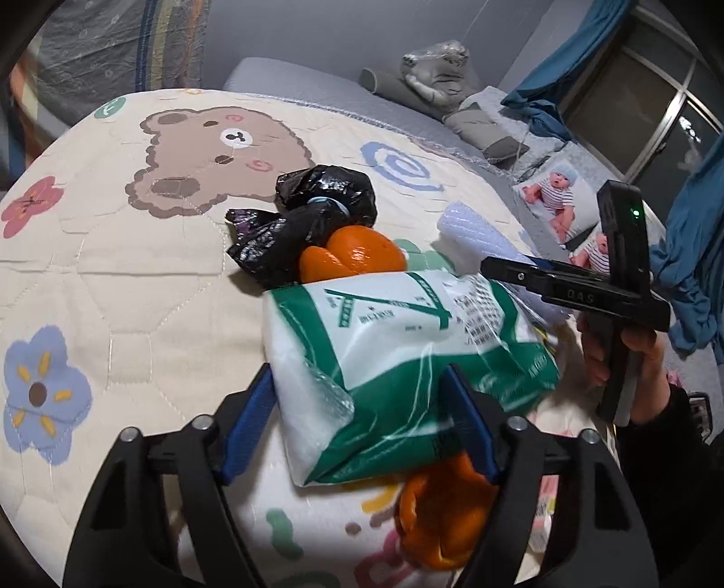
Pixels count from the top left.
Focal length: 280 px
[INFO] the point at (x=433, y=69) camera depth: 134.1 cm
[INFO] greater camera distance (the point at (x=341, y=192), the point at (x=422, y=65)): the point at (x=422, y=65)
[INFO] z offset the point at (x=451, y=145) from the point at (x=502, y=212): 78.6 cm
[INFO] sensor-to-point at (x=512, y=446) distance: 6.4 cm
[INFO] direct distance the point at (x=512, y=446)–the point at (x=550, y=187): 144.3 cm
